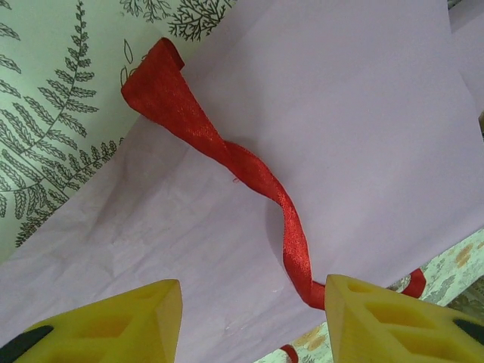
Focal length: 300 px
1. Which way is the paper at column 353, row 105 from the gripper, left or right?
right
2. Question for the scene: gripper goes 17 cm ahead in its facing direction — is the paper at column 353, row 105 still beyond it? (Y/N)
N
